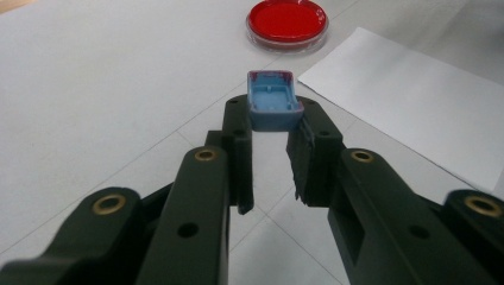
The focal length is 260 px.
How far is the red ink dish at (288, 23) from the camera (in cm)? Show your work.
True size: about 7.3 cm
Edge pixels: (247, 26), (326, 26)
Apparent size = 326 - 247 = 79 px
Depth = focal length * true size / apparent size = 260 * 7.3 / 79 = 24.0 cm
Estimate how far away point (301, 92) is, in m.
0.212
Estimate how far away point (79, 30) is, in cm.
27.4
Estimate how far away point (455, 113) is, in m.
0.193
